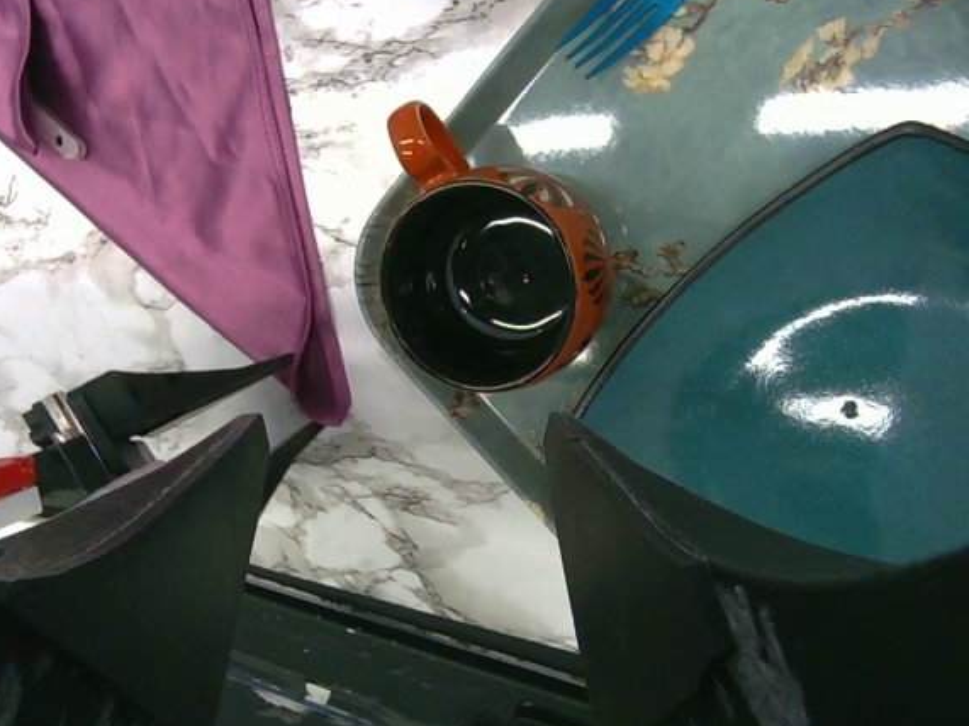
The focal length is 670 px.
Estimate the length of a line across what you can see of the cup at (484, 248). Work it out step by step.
Actual size ≈ 7.7 cm
Edge pixels: (385, 243), (609, 256)
Size in the image = √((609 − 385)² + (256 − 243)²) = 224 px
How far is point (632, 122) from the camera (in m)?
0.250
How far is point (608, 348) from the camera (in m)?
0.272
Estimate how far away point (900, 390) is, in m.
0.216
